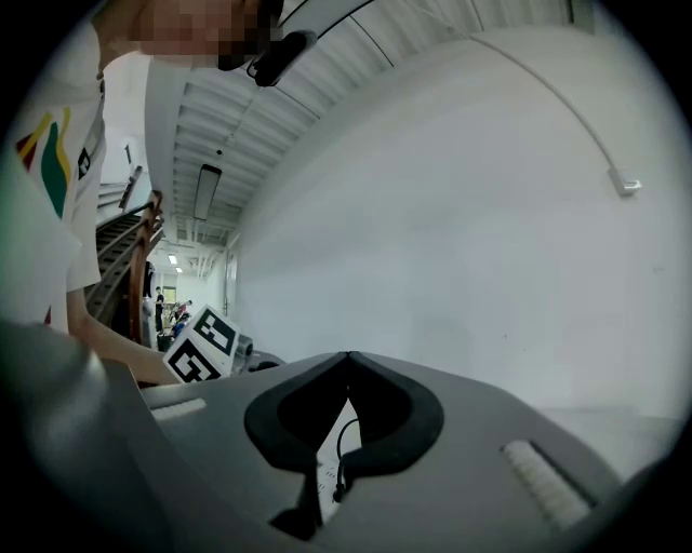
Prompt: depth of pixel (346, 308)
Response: It's 26.2 inches away.

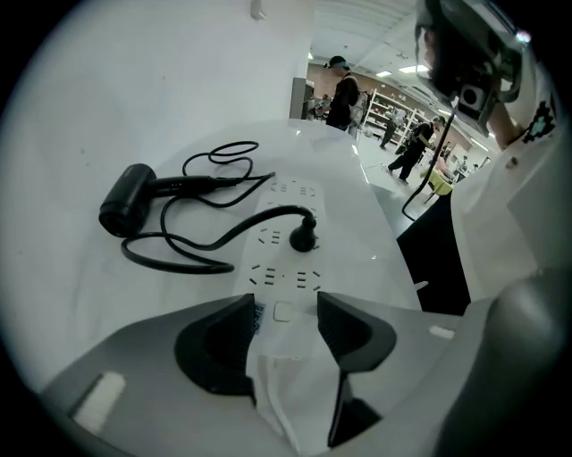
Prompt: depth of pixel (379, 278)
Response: It's 6.4 inches away.

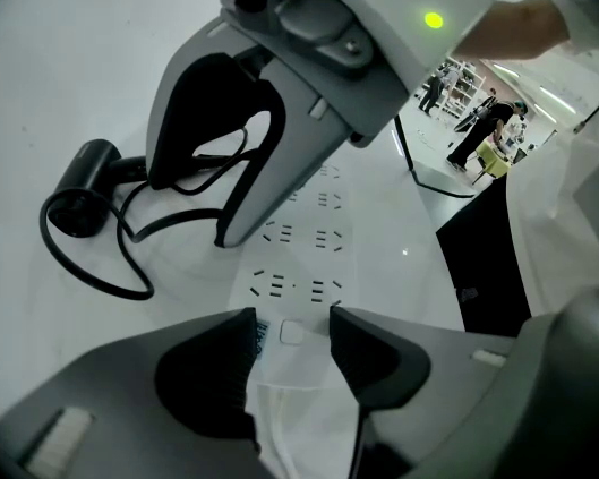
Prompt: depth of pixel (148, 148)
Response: It's 2.7 inches away.

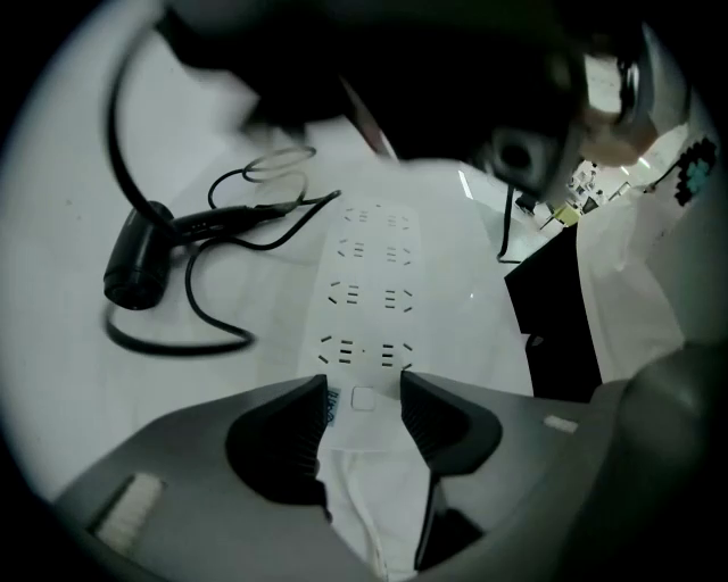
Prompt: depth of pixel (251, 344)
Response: It's 5.4 inches away.

